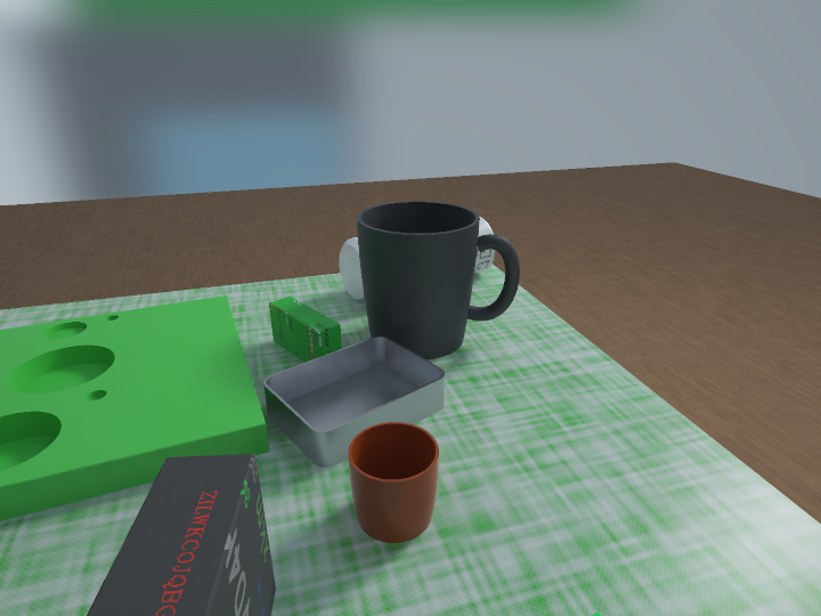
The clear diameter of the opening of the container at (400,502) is 3.5cm.
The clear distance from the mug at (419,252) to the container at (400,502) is 11.0cm.
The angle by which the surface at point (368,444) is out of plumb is 1°.
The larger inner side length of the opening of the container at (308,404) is 8.3cm.
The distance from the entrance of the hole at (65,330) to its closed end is 0.5cm.
